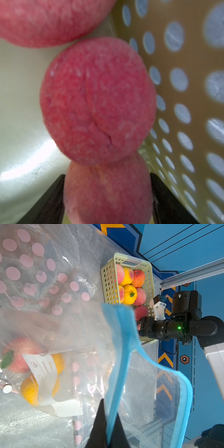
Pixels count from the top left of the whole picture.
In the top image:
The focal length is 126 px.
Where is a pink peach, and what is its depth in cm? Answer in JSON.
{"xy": [107, 195], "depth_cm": 6.4}
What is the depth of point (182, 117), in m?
0.054
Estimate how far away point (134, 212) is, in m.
0.063
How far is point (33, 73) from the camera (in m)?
0.082
